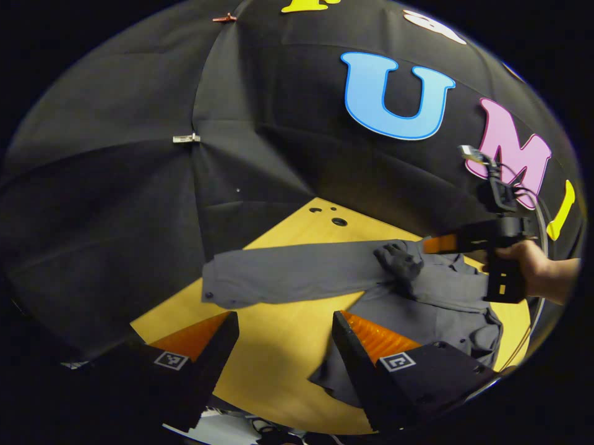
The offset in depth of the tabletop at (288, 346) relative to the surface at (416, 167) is -0.25 m.
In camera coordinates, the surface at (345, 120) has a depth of 0.51 m.
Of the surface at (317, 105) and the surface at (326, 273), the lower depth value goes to the surface at (326, 273).
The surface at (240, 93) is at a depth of 0.55 m.
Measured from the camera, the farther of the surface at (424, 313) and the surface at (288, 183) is the surface at (288, 183).
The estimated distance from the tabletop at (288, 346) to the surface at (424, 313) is 0.30 m.
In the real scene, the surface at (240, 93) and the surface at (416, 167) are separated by 0.65 m, point to point.
